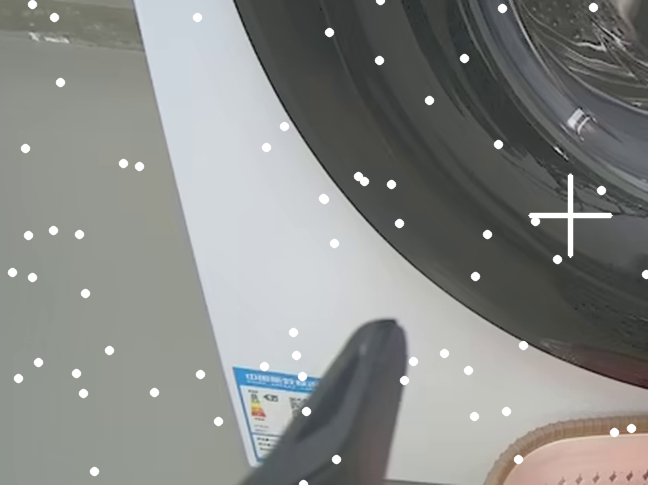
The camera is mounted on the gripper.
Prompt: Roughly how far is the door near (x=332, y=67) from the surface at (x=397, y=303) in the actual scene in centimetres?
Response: 16.8 cm

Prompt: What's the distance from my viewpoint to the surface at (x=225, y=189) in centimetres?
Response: 42.1 cm

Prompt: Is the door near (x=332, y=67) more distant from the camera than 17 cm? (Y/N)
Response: Y

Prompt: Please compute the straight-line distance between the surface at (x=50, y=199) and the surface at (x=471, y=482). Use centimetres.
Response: 58.3 cm

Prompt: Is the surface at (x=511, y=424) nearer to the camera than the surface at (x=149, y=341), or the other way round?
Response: the surface at (x=511, y=424)

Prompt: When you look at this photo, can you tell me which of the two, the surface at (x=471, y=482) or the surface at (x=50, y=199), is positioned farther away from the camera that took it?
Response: the surface at (x=50, y=199)

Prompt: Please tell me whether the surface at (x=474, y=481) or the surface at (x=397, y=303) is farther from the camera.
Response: the surface at (x=474, y=481)

